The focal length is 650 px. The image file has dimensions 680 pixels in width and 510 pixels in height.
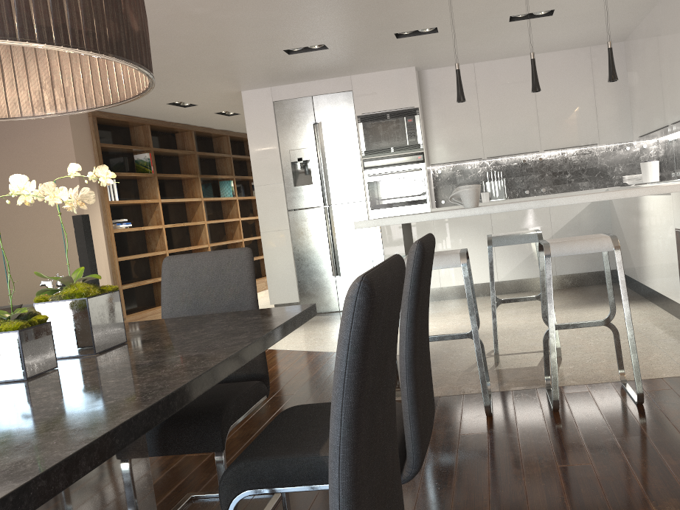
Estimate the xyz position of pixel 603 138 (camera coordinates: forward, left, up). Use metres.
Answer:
(6.61, -2.79, 1.23)

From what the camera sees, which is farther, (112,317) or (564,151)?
(564,151)

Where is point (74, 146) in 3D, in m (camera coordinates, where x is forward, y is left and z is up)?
(7.19, 2.76, 1.14)

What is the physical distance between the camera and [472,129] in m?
6.91

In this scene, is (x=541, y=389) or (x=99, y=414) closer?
(x=99, y=414)

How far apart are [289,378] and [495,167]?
394 cm

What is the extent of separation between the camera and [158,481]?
290 centimetres

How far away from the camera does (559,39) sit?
242 inches

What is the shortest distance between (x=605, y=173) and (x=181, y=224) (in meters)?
5.31

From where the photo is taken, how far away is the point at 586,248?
2.89 m

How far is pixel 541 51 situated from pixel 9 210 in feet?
19.7

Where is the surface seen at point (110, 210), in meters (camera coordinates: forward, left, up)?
(7.50, 2.51, 0.49)

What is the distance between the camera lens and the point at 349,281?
23.3 feet

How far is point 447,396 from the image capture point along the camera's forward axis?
3478mm

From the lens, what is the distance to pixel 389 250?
22.9ft

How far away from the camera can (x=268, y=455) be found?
62.9 inches

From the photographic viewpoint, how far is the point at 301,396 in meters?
3.92

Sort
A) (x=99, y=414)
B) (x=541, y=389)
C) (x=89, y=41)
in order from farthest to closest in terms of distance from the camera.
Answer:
(x=541, y=389), (x=89, y=41), (x=99, y=414)

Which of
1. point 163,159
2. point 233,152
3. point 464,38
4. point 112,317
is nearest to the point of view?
point 112,317

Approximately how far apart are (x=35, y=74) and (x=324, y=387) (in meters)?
2.90

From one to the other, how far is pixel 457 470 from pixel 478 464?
0.09 metres

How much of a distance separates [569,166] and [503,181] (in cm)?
79

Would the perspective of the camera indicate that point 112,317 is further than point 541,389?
No
